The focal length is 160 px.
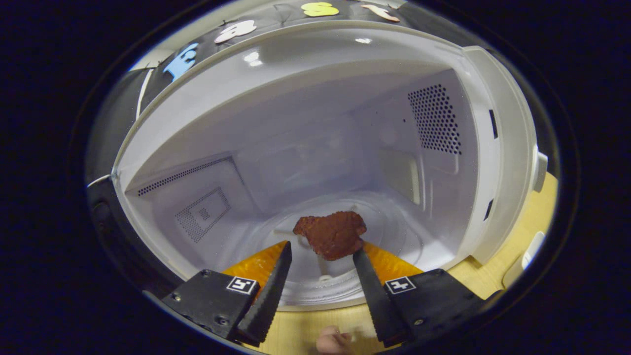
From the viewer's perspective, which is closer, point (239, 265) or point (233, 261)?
point (239, 265)

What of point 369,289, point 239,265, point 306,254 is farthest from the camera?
point 306,254

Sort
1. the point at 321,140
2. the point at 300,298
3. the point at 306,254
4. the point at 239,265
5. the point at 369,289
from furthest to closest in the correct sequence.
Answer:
1. the point at 321,140
2. the point at 306,254
3. the point at 300,298
4. the point at 239,265
5. the point at 369,289

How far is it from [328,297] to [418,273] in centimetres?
9.1

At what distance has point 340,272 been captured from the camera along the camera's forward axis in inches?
5.37

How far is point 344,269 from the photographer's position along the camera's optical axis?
0.456 ft

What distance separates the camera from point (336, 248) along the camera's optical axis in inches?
4.16

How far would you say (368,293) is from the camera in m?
0.067

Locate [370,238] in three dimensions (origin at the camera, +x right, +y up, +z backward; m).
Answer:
(0.066, -0.080, -0.173)

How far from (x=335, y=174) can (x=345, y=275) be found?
0.730 feet

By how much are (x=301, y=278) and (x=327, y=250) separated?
0.079m

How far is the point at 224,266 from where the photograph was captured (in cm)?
16.4

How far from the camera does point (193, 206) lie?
177 millimetres

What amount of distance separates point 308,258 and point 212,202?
18.6cm

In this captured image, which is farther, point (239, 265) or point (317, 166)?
point (317, 166)

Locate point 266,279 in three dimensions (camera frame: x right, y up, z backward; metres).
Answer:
(-0.031, -0.069, -0.076)

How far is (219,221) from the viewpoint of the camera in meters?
0.221

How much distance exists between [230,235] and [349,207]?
20.9cm

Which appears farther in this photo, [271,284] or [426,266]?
[426,266]

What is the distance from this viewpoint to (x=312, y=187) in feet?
1.063

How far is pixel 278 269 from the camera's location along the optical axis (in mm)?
90

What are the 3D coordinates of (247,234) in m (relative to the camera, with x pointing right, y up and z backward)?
(-0.121, -0.107, -0.242)

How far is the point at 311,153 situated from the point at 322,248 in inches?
9.06
